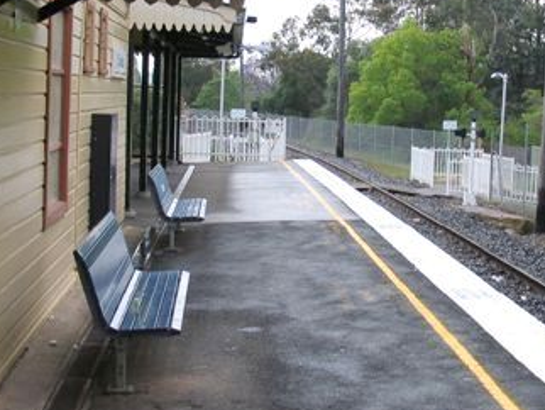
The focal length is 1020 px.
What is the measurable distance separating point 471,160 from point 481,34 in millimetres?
41114

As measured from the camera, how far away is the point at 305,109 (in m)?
79.7

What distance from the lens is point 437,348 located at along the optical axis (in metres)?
7.81

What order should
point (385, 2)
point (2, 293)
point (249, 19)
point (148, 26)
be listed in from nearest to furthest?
point (2, 293), point (148, 26), point (249, 19), point (385, 2)

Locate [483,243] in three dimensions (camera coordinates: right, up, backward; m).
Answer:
(3.08, -0.56, -14.82)

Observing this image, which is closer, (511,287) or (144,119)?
(511,287)

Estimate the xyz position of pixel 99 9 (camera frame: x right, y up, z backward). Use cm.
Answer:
(-205, 231, -1210)

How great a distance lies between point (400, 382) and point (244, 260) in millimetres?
4953

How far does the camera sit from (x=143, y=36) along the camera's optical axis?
19.6m

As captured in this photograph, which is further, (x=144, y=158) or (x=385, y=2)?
(x=385, y=2)

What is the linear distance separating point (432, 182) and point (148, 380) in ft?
74.2

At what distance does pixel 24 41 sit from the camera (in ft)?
24.0

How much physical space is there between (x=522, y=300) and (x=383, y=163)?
3433 cm

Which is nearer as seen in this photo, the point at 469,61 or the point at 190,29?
the point at 190,29

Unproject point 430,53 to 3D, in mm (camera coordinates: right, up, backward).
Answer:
(8880, 8500, -56801)

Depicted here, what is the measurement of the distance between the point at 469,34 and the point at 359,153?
16443mm

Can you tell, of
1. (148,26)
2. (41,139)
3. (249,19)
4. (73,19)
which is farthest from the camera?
(249,19)

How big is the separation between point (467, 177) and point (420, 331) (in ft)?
57.6

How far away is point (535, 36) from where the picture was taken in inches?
2578

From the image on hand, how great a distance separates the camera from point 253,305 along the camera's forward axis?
366 inches

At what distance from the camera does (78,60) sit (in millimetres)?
10200

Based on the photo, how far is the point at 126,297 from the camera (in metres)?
7.42

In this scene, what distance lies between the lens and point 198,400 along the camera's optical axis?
6482 millimetres
